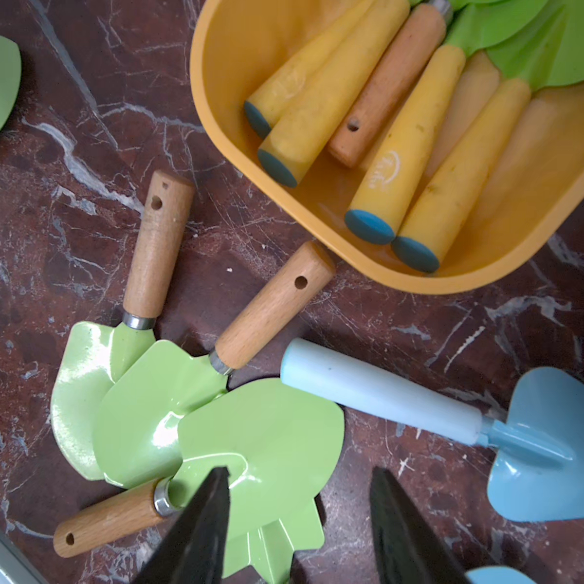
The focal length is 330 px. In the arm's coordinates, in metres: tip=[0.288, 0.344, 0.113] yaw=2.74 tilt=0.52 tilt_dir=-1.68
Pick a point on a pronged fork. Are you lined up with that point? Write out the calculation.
Pronged fork: at (275, 546)
Where the gripper would land: (325, 400)
Error right in the picture ≈ -0.030 m
Error up in the picture ≈ -0.087 m
Picture right, in the arm's axes = (cos(yaw), sin(yaw)) = (cos(2.74), sin(2.74)) = (-0.920, 0.391)
Picture up, in the arm's axes = (-sin(yaw), cos(yaw)) = (-0.391, -0.920)
Move = error right × picture right + error up × picture up = -0.030 × (-0.920, 0.391) + (-0.087) × (-0.391, -0.920) = (0.062, 0.068) m
New position = tip + move = (0.288, 0.344) + (0.062, 0.068) = (0.350, 0.412) m
Length of the move = √(0.062² + 0.068²) = 0.092 m
Lined up (within 0.02 m)? 0.092 ≥ 0.02, so no
